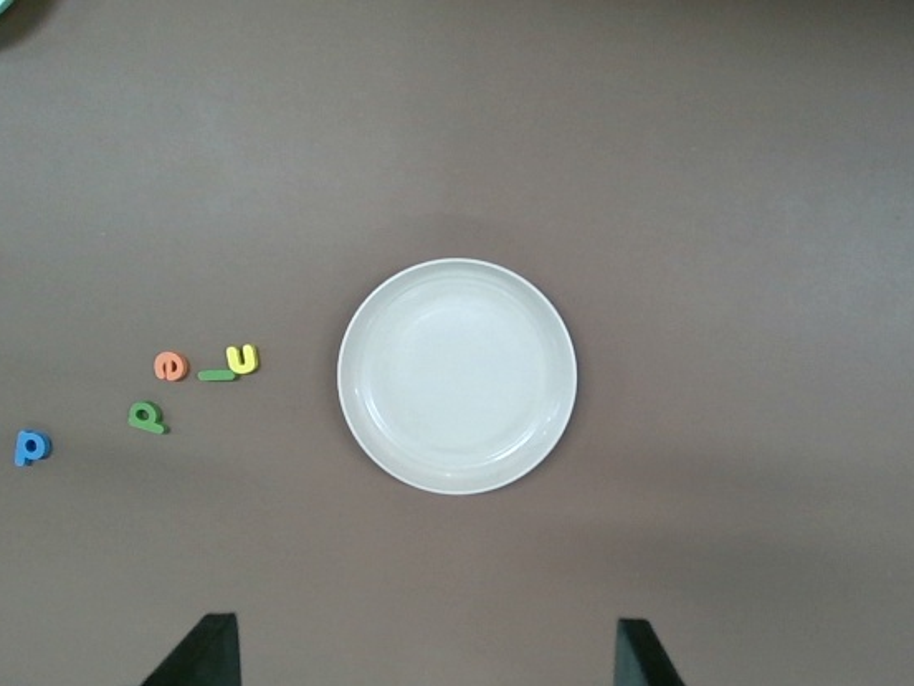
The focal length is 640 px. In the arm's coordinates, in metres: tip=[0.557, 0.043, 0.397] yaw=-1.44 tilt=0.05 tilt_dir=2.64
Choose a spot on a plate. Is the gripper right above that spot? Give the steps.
Plate: pixel (458, 364)
Going straight down, the gripper lands at: (470, 398)
Gap right in the image ≈ -0.009 m
Gap up in the image ≈ 0.029 m
Image right, in the arm's axes = (cos(yaw), sin(yaw)) = (cos(-1.44), sin(-1.44)) = (0.130, -0.991)
Image up, in the arm's axes = (-sin(yaw), cos(yaw)) = (0.991, 0.130)
Move = gap right × image right + gap up × image up = -0.009 × (0.130, -0.991) + 0.029 × (0.991, 0.130) = (0.028, 0.013) m
New position = tip + move = (0.557, 0.043) + (0.028, 0.013) = (0.585, 0.056) m
Distance to move = √(0.028² + 0.013²) = 0.031 m
Lined up (within 0.02 m)? 0.031 ≥ 0.02, so no
